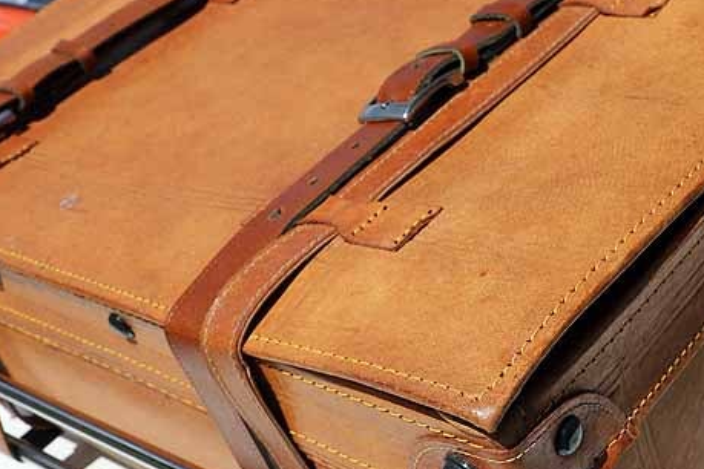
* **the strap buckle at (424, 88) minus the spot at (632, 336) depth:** 6.4in
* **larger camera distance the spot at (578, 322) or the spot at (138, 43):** the spot at (138, 43)
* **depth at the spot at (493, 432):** 26.3in
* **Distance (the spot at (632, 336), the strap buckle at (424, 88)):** 9.9in
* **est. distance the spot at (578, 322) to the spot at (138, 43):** 23.2in
